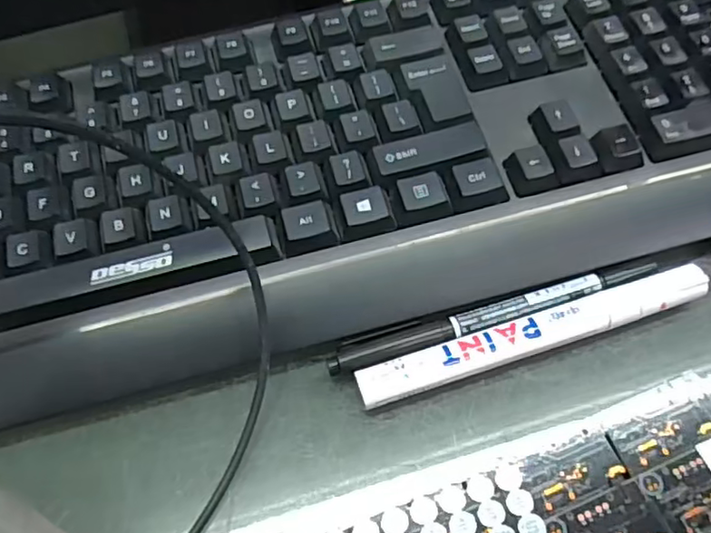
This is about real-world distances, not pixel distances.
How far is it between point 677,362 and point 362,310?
12.4 cm

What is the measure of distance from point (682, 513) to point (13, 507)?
0.197 meters

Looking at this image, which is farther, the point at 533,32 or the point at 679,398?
the point at 533,32

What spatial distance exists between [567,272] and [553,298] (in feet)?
0.042

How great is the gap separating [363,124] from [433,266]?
6.9cm

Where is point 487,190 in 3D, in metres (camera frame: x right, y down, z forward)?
(0.054, -0.031, 0.253)

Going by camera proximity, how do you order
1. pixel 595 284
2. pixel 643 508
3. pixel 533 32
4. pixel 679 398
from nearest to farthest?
pixel 643 508, pixel 679 398, pixel 595 284, pixel 533 32

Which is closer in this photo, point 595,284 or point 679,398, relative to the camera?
point 679,398

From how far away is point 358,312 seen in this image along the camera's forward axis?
0.248 metres

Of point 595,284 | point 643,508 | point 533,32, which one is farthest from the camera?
point 533,32

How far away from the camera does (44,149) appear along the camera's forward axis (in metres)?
0.265

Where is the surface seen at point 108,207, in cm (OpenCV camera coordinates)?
(-10.3, -2.5, 25.5)

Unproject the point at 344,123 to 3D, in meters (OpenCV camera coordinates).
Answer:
(-0.005, -0.062, 0.267)

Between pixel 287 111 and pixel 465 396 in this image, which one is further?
pixel 287 111

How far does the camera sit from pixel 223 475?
0.738ft

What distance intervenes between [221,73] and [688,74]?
8.10 inches

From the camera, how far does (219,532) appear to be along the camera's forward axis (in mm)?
213

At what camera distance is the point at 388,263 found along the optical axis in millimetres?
249

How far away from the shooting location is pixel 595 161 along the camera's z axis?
0.257 m

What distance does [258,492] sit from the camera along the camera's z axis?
0.728 feet

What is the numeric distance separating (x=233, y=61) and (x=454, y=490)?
20.7 cm

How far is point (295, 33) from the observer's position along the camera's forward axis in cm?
28.9

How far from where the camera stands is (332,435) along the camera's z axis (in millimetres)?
235
